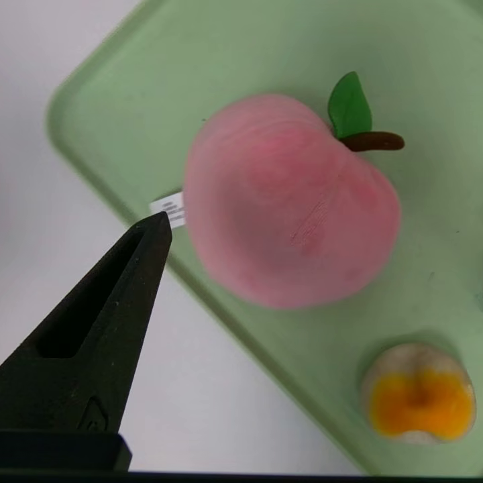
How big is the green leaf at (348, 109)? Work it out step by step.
True span ≈ 3.0 cm
Opposite edges: (340, 80), (355, 133)
Span in pixels = sqrt((355 - 340)^2 + (133 - 80)^2) = 55 px
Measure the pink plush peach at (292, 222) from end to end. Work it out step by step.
True span ≈ 11.7 cm
Opposite edges: (197, 135), (363, 286)
Span in pixels = sqrt((363 - 197)^2 + (286 - 135)^2) = 224 px
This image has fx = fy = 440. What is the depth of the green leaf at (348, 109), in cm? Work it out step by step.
Depth = focal length * true span / span in pixels = 440 * 3.0 / 55 = 24.0 cm
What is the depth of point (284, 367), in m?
0.278
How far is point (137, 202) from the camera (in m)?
0.300
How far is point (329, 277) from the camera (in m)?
0.215
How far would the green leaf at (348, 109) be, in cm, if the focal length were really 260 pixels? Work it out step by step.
Depth = focal length * true span / span in pixels = 260 * 3.0 / 55 = 14.2 cm
